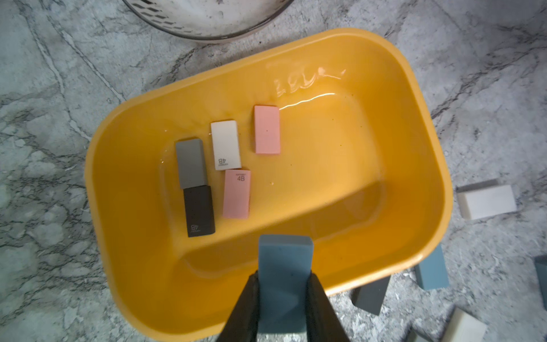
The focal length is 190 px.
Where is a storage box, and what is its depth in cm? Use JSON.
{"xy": [124, 177], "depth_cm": 15.4}
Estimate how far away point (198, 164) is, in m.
0.185
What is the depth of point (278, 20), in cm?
20.0
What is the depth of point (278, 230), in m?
0.188
